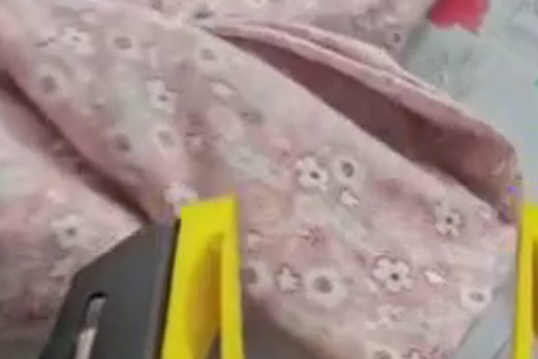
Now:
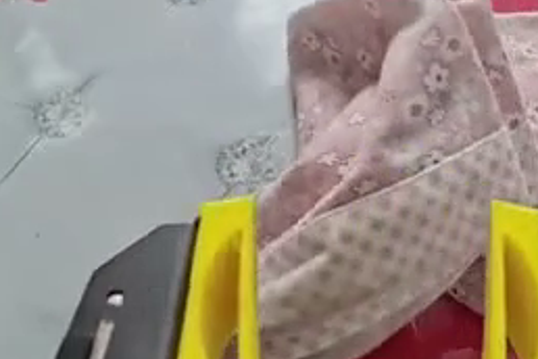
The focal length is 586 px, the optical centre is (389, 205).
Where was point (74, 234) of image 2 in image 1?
out of view
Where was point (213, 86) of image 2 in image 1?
out of view
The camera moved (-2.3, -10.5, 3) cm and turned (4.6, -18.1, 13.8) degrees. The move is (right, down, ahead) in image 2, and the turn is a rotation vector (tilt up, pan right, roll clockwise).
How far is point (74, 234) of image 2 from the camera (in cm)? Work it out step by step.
In image 1: out of view, so can't triangulate
Depth by eye ≈ 27.4 cm
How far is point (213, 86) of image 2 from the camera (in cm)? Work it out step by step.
In image 1: out of view, so can't triangulate
Depth by eye ≈ 32.1 cm
